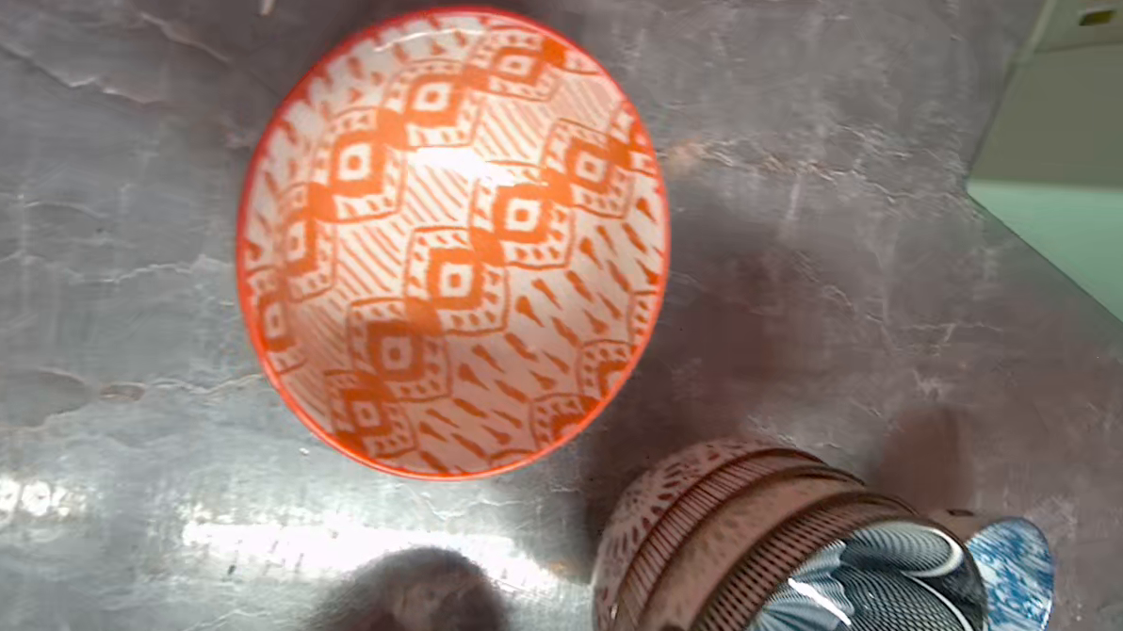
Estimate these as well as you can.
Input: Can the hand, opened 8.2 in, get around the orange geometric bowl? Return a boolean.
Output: True
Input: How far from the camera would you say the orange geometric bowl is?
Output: Somewhere near 8.4 in.
